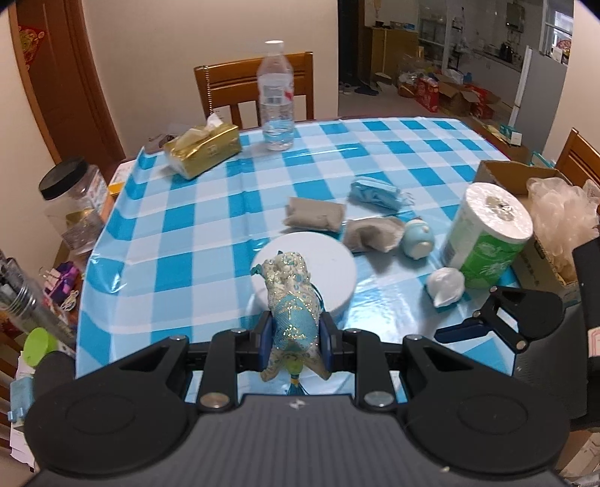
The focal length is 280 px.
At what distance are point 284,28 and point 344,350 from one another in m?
2.071

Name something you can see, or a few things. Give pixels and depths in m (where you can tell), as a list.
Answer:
- blue face mask (377, 193): 0.391 m
- water bottle (276, 97)
- cardboard box (525, 176)
- white round lid (330, 262): 0.255 m
- small blue plush (418, 244): 0.311 m
- green paper roll (488, 240): 0.248 m

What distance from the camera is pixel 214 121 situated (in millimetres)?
493

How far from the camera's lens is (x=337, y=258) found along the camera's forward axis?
25.8 centimetres

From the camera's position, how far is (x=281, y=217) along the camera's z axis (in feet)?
1.307

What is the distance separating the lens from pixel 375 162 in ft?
1.601

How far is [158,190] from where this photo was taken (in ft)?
1.525

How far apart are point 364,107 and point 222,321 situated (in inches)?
112.97

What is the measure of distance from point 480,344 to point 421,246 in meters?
0.137

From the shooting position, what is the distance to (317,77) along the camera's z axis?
1.797 meters

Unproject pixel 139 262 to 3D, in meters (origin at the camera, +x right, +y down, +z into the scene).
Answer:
(-0.224, 0.017, 0.352)

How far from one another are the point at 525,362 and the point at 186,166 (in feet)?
1.725

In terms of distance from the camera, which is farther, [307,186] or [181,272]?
[307,186]

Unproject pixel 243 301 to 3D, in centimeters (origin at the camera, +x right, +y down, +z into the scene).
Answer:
(-6.1, 5.7, 30.9)

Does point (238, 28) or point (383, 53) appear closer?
point (238, 28)

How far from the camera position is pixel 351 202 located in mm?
413

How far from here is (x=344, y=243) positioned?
0.348 meters

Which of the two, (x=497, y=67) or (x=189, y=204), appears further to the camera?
(x=497, y=67)
